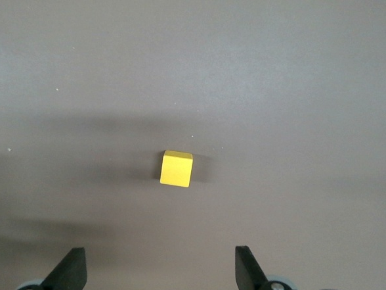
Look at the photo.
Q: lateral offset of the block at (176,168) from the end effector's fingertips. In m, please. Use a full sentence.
To line the gripper up with the block at (176,168), it needs to move 0.01 metres to the right.

